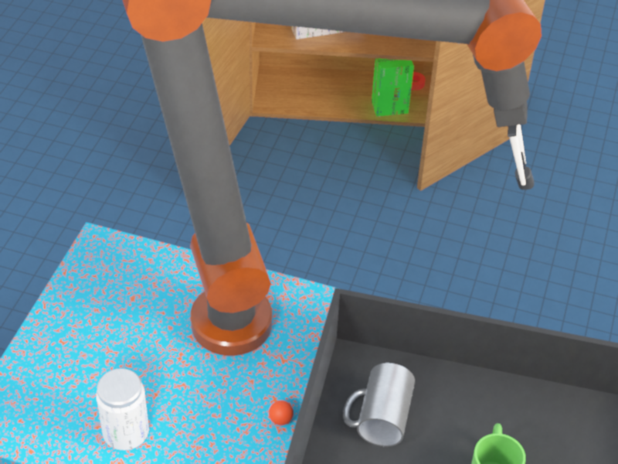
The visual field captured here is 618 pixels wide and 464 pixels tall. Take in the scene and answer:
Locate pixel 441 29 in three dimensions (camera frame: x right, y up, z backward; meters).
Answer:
(0.190, 0.289, -1.727)

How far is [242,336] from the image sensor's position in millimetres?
2003

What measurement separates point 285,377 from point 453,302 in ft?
3.350

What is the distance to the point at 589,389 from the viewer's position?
198.9 centimetres

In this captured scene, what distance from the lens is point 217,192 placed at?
69.57 inches

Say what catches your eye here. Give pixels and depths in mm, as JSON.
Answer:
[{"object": "ball", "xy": [280, 412], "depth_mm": 1899}, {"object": "plug", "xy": [527, 179], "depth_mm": 1995}]

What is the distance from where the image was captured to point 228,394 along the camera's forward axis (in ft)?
6.446

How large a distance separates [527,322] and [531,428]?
981mm

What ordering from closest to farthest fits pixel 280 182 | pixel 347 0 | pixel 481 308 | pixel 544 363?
1. pixel 347 0
2. pixel 544 363
3. pixel 481 308
4. pixel 280 182

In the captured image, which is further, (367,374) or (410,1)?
(367,374)

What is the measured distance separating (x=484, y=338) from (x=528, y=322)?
96.8 centimetres

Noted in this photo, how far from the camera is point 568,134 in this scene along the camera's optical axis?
11.040 ft

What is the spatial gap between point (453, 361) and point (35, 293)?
4.168 ft

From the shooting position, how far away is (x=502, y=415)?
1.947m

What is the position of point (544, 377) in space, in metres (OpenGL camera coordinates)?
(0.390, -0.239, -1.993)

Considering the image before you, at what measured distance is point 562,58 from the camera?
3.600 metres

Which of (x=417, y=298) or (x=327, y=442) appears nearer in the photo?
(x=327, y=442)

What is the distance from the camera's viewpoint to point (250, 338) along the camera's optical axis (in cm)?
200.1
